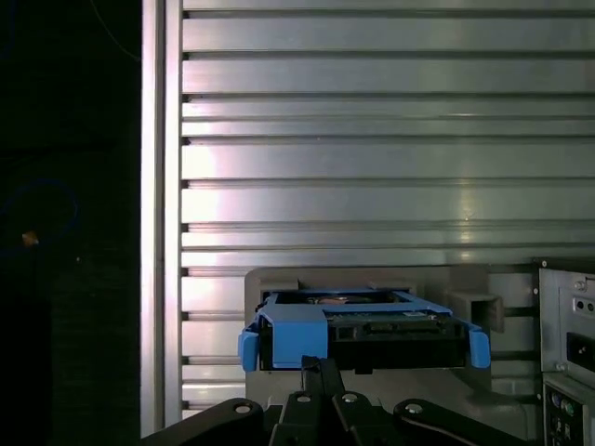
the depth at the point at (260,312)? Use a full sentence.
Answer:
Along the camera's viewing axis, the point at (260,312) is 201 millimeters out.
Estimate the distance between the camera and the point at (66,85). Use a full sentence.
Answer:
The z-distance from the camera to the point at (66,85) is 1125 millimeters.
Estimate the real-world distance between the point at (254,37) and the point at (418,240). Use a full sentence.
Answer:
The distance from the point at (254,37) to the point at (418,240) is 240 millimeters.
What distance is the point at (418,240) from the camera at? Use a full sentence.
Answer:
The camera sees the point at (418,240) at a depth of 334 millimeters.
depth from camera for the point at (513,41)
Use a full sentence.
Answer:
From the viewpoint of this photo, the point at (513,41) is 339 millimeters away.
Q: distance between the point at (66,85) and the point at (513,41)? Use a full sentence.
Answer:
In the real scene, the point at (66,85) and the point at (513,41) are separated by 1237 millimeters, point to point.
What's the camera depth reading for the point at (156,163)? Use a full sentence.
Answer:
In camera coordinates, the point at (156,163) has a depth of 333 millimeters.
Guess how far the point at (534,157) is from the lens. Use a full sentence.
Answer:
The point at (534,157) lies at roughly 337 millimeters from the camera.
